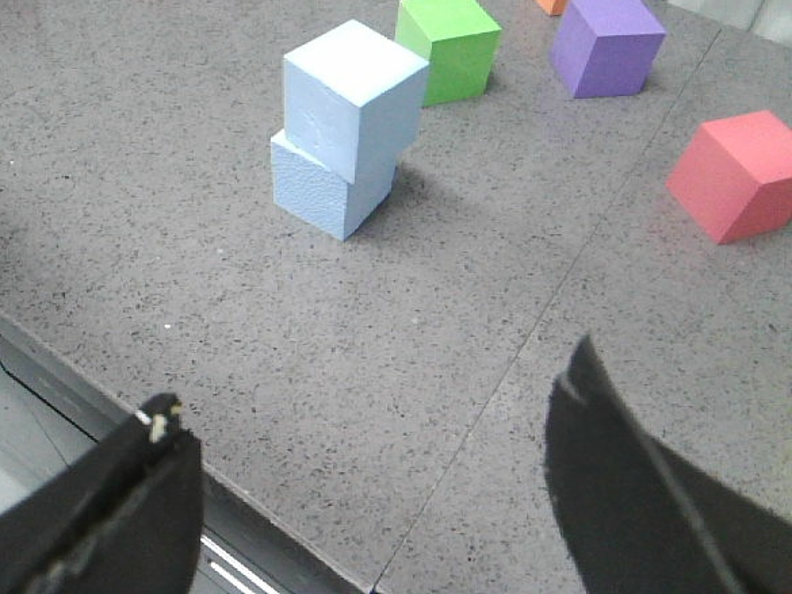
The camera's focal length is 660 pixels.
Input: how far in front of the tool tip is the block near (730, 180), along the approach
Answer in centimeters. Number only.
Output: 33.9
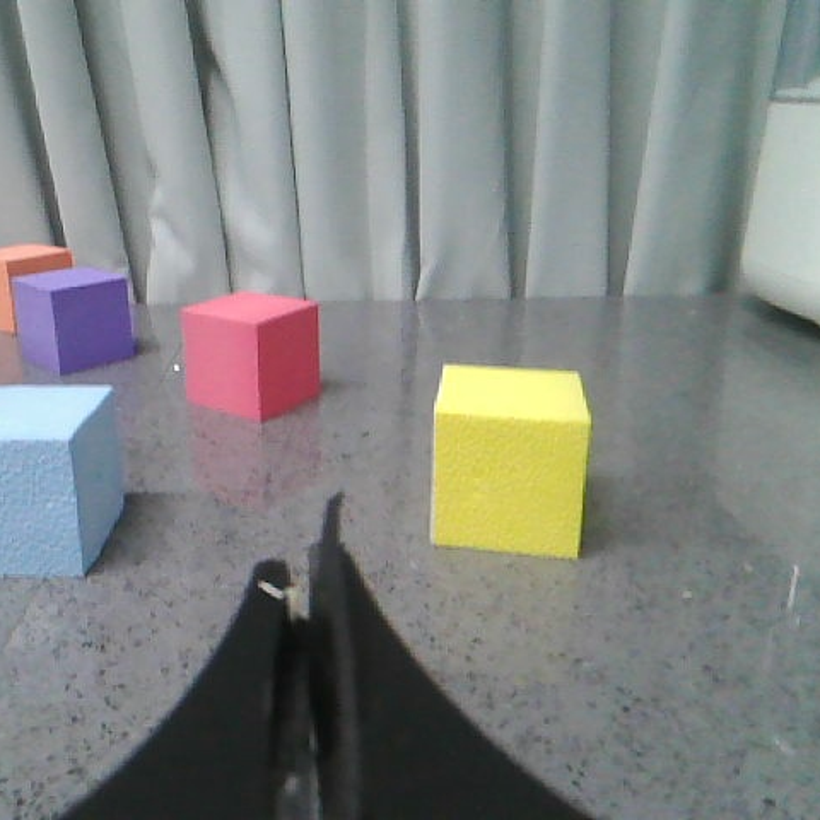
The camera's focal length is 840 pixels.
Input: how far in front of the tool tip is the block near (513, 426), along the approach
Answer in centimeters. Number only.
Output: 20.7
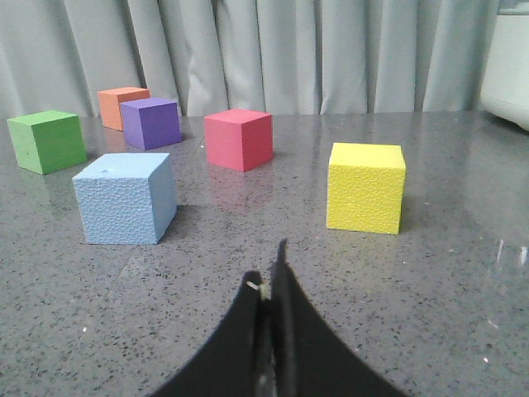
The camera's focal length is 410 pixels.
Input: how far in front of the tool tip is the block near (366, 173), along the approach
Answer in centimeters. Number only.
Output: 21.1
